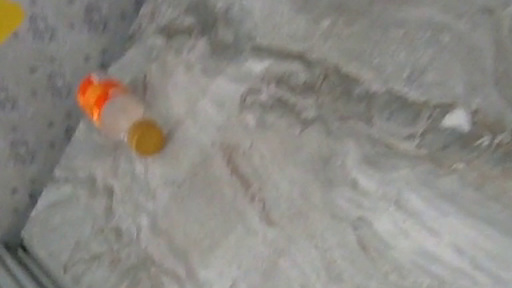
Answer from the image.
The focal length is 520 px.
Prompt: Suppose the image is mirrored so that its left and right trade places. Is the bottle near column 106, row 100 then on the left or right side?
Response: right

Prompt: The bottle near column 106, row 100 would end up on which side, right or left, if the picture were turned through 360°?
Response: left

